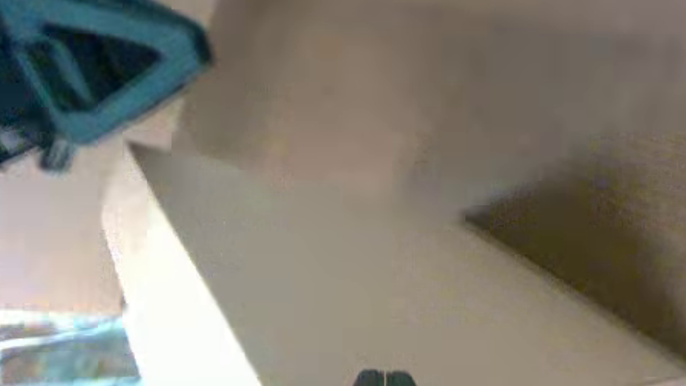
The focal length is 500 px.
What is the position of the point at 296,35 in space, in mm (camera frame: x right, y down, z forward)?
(-57, -195, 633)

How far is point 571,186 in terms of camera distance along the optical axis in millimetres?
305

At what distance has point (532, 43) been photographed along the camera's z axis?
1.148ft

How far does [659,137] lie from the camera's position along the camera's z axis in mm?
269

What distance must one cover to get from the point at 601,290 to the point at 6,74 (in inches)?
12.36

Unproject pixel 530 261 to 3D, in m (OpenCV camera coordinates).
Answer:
(0.124, 0.045, 0.317)

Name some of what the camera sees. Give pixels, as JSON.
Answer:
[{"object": "lid", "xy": [408, 288]}]

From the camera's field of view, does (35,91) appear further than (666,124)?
No

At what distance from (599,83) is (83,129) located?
0.942 ft

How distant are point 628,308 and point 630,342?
0.03m

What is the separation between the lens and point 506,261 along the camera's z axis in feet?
1.00

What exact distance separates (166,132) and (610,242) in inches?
32.09

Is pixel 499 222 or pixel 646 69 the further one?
pixel 499 222

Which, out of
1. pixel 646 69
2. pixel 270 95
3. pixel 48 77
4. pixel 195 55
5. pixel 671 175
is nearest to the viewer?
pixel 195 55

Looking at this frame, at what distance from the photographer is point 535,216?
0.32 metres

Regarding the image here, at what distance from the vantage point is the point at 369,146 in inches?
18.63

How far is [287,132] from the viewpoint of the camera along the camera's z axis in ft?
1.98

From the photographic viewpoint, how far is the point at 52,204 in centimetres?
90.1
